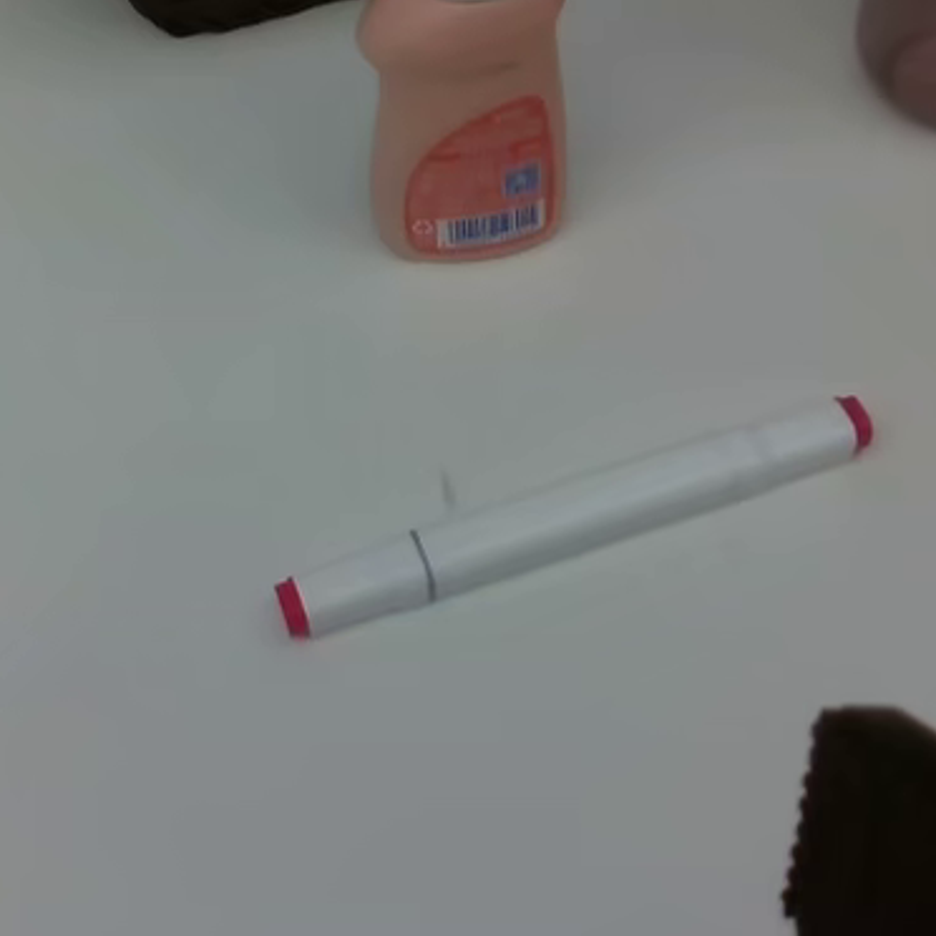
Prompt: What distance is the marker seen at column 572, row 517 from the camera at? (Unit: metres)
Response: 0.383 metres

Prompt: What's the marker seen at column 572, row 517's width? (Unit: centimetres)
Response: 1.7 centimetres

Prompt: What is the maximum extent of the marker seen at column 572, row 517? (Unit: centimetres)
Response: 15.6 centimetres

